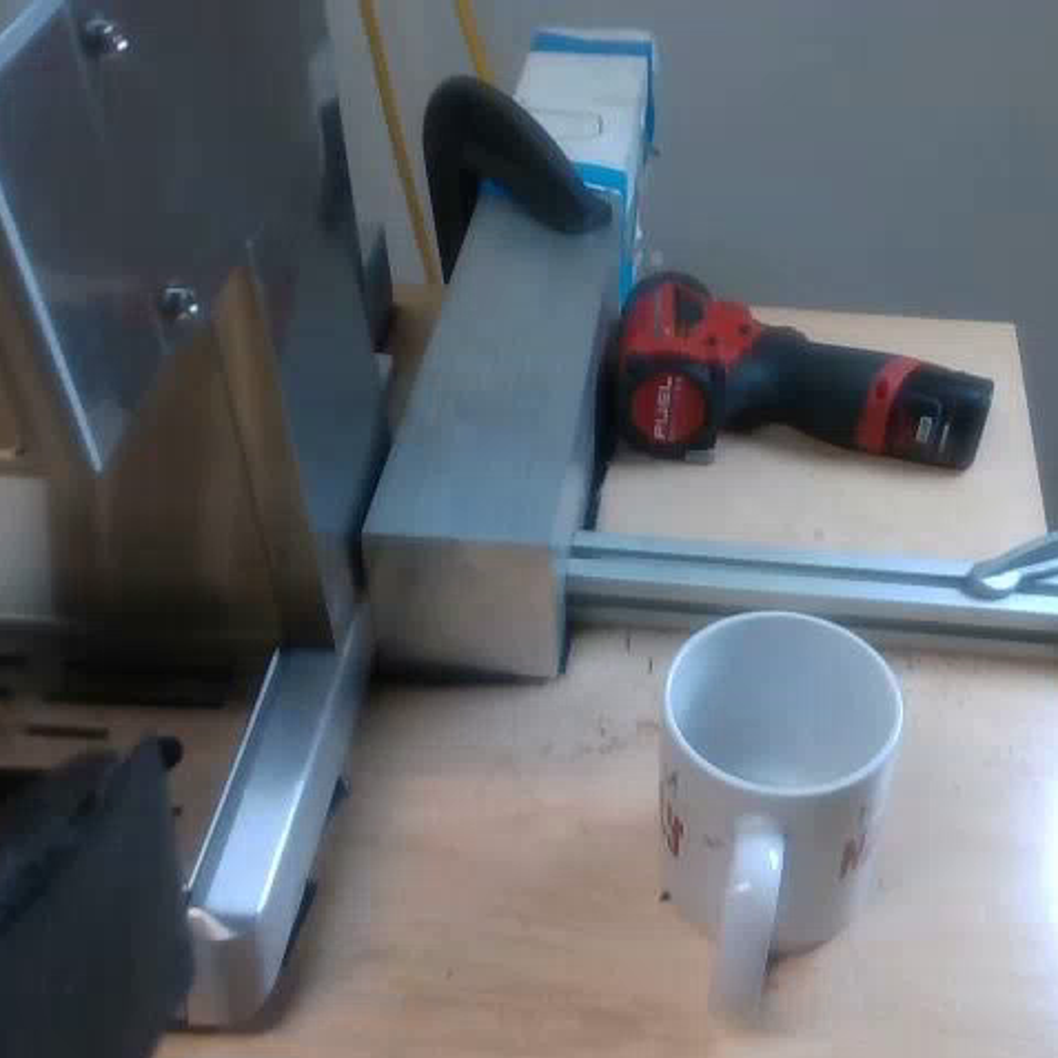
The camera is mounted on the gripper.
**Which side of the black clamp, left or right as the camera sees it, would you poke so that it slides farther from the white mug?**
Right.

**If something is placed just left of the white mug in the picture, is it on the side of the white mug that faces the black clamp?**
Yes.

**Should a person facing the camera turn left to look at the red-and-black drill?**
Yes.

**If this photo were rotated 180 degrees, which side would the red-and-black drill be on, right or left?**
Left.

